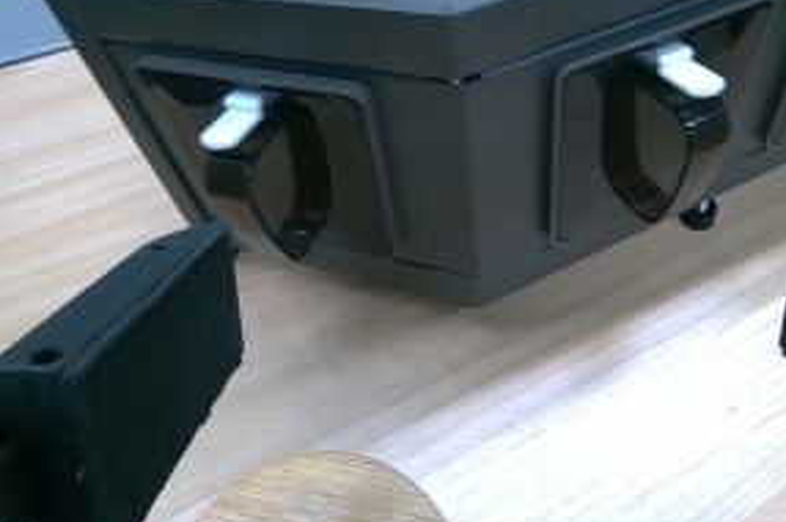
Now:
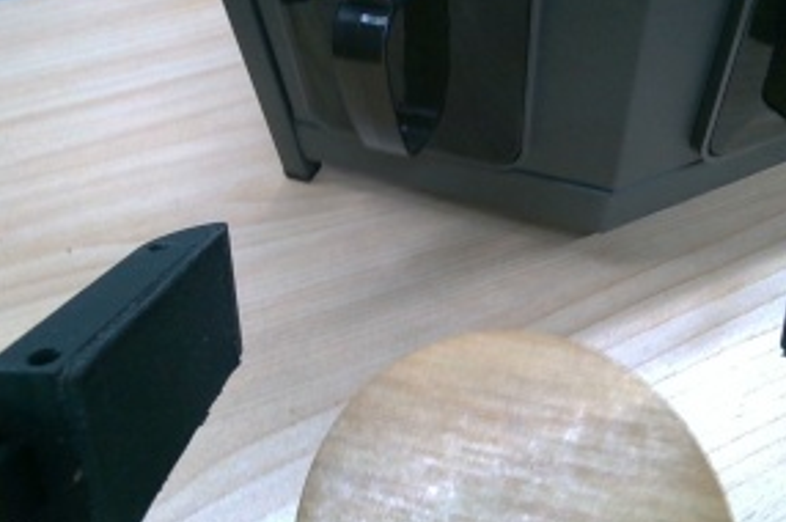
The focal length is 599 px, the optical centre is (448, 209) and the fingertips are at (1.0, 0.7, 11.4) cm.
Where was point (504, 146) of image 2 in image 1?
[379, 246]
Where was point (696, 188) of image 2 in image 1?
[561, 262]
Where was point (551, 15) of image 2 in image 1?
[392, 150]
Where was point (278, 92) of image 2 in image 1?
[190, 196]
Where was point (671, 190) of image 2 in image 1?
[535, 268]
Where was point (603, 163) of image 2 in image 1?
[464, 256]
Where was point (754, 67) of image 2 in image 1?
[592, 168]
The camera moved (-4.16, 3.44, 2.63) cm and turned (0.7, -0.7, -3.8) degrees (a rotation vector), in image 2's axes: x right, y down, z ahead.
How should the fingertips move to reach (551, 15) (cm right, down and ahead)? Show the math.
In image 1: (392, 150)
Lens distortion: small
Without the rotation = (392, 150) rotated by (-0.7, 0.7, 3.8) degrees = (403, 154)
Disparity in x = 403 - 551 = -148 px
Pixels from centre = 403 - 448 = -45 px
Depth = (focal length × move right - pixels from centre × move ahead) / disparity = (599 × (-4.16) - (-45) × 2.63) / (-148) = (-2491.84 - (-118.35)) / (-148) = -2373.49 / (-148) = 16.0 cm
Right of the camera = (x - centre x) × depth / focal length = (551 - 448) × 16.0 / 599 = 2.8 cm
Down from the camera = (y - centre y) × depth / focal length = (15 - 209) × 16.0 / 599 = -5.2 cm
From the fingertips = (right, down, depth) - fingertips = (2.8, -5.2, 16.0) - (1.0, 0.7, 11.4) = (1.8, -5.9, 4.6) cm
If I closed now, would that point be between the fingertips? no
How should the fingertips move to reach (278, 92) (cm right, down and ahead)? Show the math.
In image 1: (190, 196)
Lens distortion: small
Without the rotation = (190, 196) rotated by (-0.7, 0.7, 3.8) degrees = (200, 187)
Disparity in y = 187 - 92 = 95 px
Pixels from centre = 187 - 209 = -22 px
Depth = (focal length × move down - pixels from centre × move ahead) / disparity = (599 × 3.44 - (-22) × 2.63) / 95 = (2060.56 - (-57.86)) / 95 = 2118.42 / 95 = 22.3 cm
Right of the camera = (x - centre x) × depth / focal length = (278 - 448) × 22.3 / 599 = -6.3 cm
Down from the camera = (y - centre y) × depth / focal length = (92 - 209) × 22.3 / 599 = -4.4 cm
From the fingertips = (right, down, depth) - fingertips = (-6.3, -4.4, 22.3) - (1.0, 0.7, 11.4) = (-7.3, -5.1, 10.9) cm
If I closed now, would that point be between the fingertips? no
